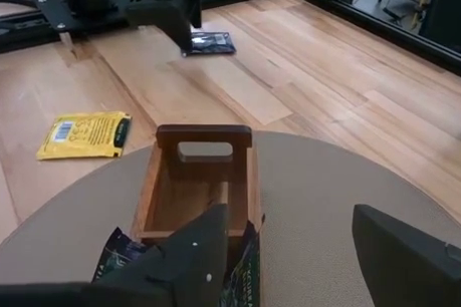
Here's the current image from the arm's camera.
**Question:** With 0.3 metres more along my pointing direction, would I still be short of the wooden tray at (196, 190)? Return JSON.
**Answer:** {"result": false}

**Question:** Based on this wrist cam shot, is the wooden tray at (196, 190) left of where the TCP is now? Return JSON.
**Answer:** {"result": true}

